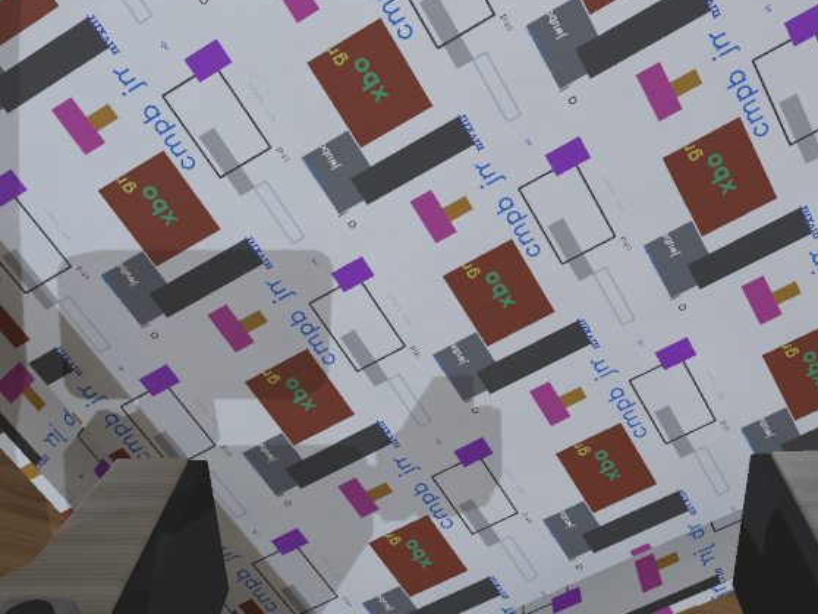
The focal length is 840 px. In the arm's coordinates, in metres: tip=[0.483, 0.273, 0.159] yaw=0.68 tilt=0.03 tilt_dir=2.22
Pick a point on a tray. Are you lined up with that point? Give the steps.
Tray: pixel (469, 233)
Going straight down, the gripper lands at: (474, 188)
Error right in the picture ~ -0.001 m
Error up in the picture ~ -0.013 m
Picture right, in the arm's axes = (cos(yaw), sin(yaw)) = (cos(0.68), sin(0.68)) = (0.778, 0.629)
Picture up, in the arm's axes = (-sin(yaw), cos(yaw)) = (-0.629, 0.778)
Move = error right * picture right + error up * picture up = -0.001 * (0.778, 0.629) + (-0.013) * (-0.629, 0.778) = (0.007, -0.011) m
Goal = tip + move = (0.483, 0.273) + (0.007, -0.011) = (0.490, 0.262) m
Length of the move = sqrt(0.007**2 + (-0.011)**2) = 0.013 m
Lined up (within 0.02 m)? 0.013 < 0.02, so yes
